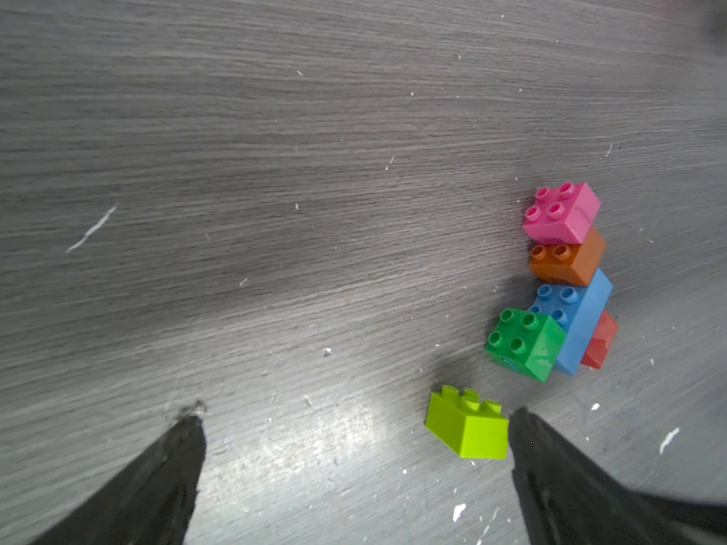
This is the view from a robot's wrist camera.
**Question:** If the gripper were to line up with the joined lego at (582,314), would it shift left or right? Answer in a sentence.
**Answer:** The answer is right.

**Question:** Say the depth of the joined lego at (582,314). Roughly is fine. Answer in a sentence.
**Answer:** The joined lego at (582,314) sits about 19 centimetres away.

